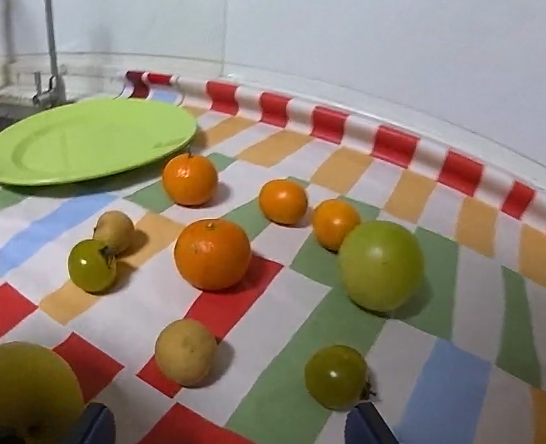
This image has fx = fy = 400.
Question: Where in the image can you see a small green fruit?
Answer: [335, 376]

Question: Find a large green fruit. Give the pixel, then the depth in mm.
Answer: [382, 265], 198 mm

